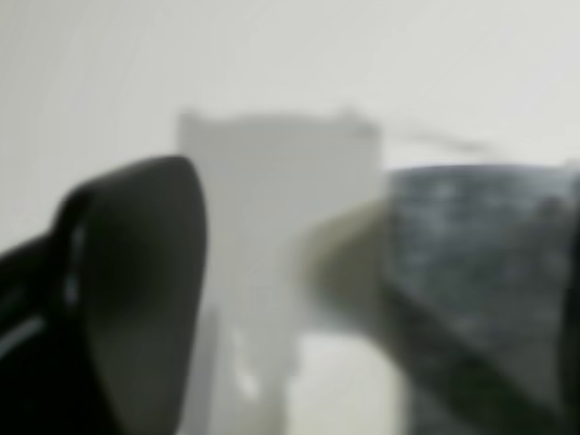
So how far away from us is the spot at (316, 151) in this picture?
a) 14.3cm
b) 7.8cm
a
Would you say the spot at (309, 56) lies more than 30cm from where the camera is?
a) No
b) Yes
a
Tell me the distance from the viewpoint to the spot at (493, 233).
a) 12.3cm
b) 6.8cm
a
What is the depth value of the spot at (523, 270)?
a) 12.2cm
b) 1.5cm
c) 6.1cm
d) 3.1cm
a
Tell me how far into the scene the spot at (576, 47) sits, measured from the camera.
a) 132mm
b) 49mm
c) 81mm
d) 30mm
a
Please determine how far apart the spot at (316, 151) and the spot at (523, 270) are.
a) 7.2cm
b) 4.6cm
b
